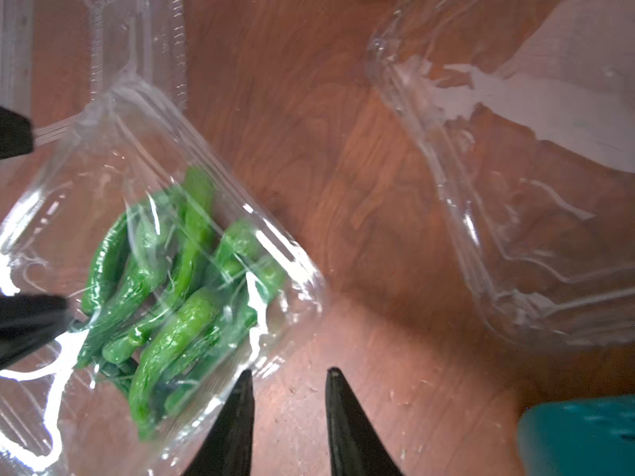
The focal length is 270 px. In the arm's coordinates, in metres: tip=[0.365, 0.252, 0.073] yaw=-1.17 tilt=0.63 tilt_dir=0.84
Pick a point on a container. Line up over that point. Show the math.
Container: pixel (537, 95)
Where the gripper would land: (330, 344)
Offset right in the picture: about 0.102 m
Offset up in the picture: about 0.118 m
Picture right, in the arm's axes = (cos(yaw), sin(yaw)) = (cos(-1.17), sin(-1.17)) = (0.390, -0.921)
Picture up, in the arm's axes = (-sin(yaw), cos(yaw)) = (0.921, 0.390)
Move = offset right * picture right + offset up * picture up = 0.102 * (0.390, -0.921) + 0.118 * (0.921, 0.390) = (0.148, -0.048) m
New position = tip + move = (0.365, 0.252) + (0.148, -0.048) = (0.513, 0.204) m
Distance to move = sqrt(0.148^2 + (-0.048)^2) = 0.156 m
Lined up before moving (within 0.02 m)? 0.156 >= 0.02, so no
